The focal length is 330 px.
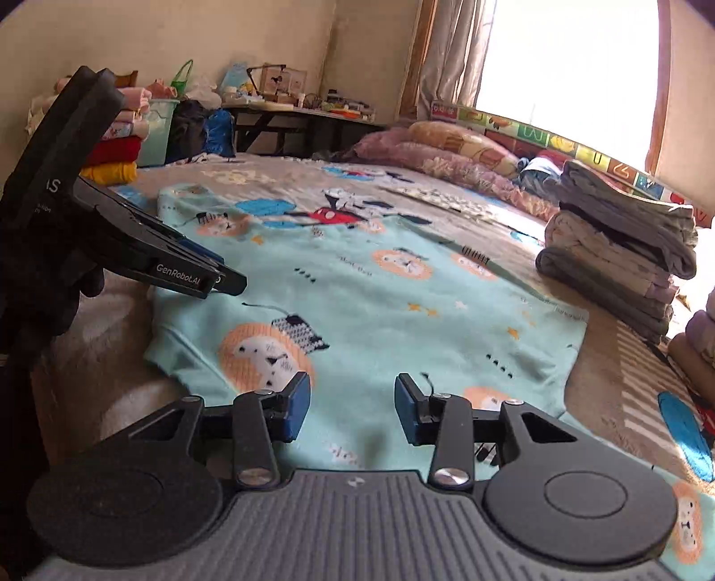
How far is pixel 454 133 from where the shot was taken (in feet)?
4.498

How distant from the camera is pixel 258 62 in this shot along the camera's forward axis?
1675 millimetres

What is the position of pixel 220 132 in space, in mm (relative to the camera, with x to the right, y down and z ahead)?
(-610, -783, 1310)

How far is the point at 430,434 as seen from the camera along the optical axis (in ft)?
0.299

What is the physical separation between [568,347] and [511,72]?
72.58 inches

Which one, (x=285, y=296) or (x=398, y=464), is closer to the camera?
(x=398, y=464)

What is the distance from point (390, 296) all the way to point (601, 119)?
1806mm

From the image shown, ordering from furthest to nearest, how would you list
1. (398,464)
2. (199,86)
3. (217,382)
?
(199,86), (217,382), (398,464)

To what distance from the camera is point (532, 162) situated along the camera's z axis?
116.7 centimetres

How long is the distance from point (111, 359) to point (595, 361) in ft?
1.350

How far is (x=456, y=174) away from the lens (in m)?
1.300

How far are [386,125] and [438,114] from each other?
1.195ft

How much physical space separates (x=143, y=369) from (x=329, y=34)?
2723 mm

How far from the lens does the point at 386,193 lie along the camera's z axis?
30.18 inches

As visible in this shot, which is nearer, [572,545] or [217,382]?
[572,545]

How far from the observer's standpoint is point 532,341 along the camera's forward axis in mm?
258

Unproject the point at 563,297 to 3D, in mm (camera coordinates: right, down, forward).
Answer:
(294, -6, 400)

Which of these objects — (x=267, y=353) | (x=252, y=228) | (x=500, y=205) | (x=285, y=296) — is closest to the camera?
(x=267, y=353)

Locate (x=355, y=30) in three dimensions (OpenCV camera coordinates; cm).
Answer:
(1.4, -197.5, 182.9)

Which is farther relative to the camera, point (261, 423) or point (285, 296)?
point (285, 296)

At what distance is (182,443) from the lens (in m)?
0.062

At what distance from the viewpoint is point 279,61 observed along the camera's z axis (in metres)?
1.785

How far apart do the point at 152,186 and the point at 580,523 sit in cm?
66.0
